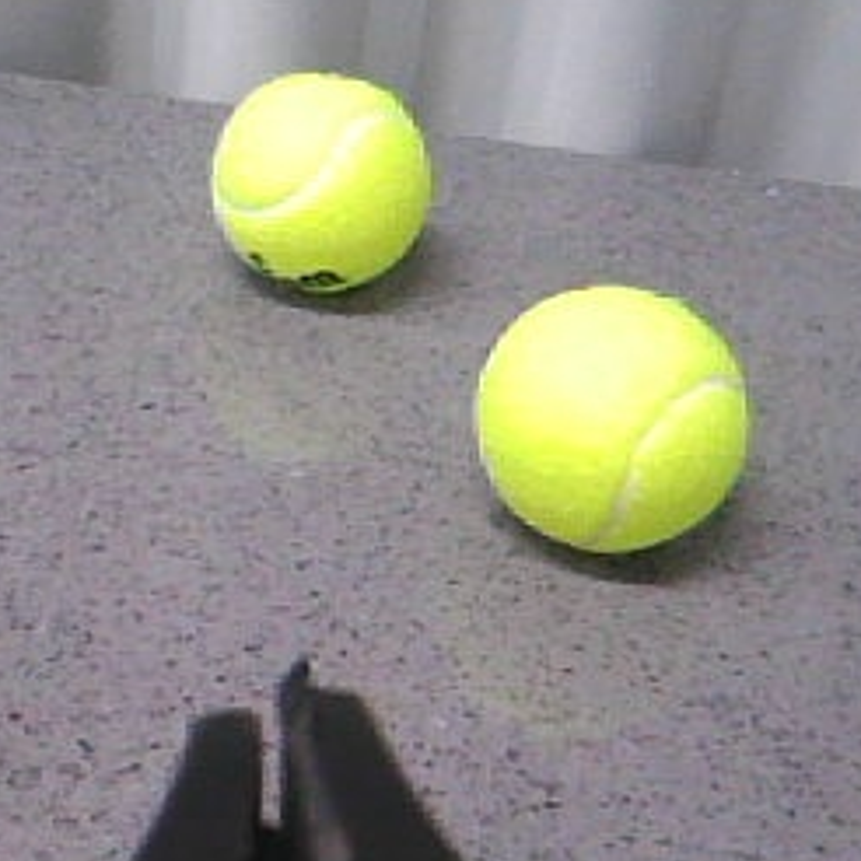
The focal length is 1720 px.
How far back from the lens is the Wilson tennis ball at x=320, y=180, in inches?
19.8 in
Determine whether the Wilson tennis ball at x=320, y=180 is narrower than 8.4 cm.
Yes
